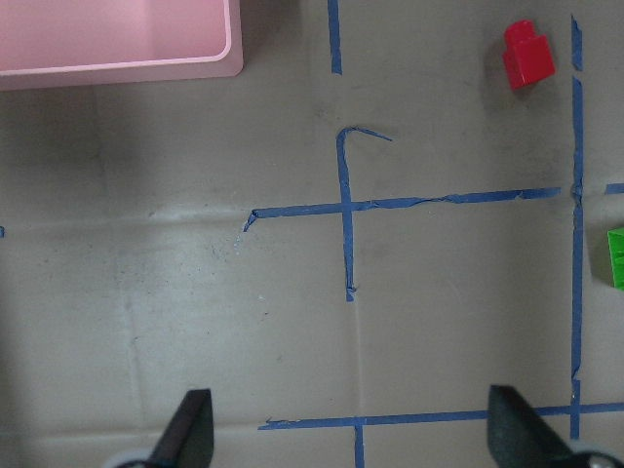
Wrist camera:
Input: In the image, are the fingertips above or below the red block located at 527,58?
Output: Below.
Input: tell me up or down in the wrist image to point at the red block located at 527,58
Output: Up.
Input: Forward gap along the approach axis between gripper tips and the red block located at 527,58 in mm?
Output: 281 millimeters.
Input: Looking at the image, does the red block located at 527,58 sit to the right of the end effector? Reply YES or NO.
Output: YES.
